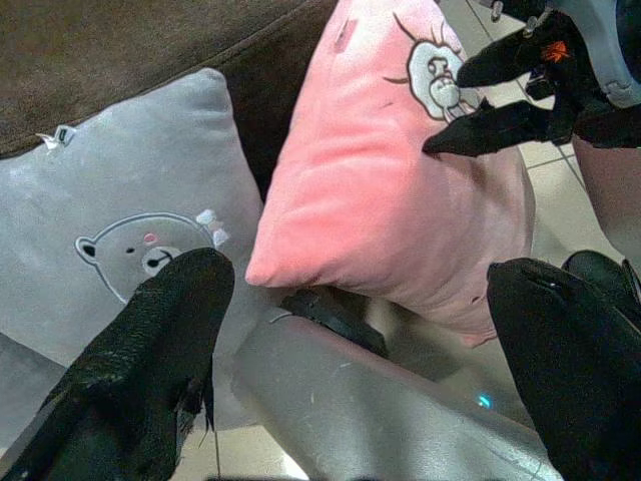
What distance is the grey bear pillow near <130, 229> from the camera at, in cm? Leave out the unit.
25.5

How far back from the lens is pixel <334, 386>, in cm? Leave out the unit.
17.7

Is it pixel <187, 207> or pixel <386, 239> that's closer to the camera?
pixel <187, 207>

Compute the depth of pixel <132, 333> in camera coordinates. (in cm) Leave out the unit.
6.3

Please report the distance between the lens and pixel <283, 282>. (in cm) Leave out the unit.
29.1

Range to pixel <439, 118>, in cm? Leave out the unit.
30.7

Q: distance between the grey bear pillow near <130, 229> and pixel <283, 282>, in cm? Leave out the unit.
10.7

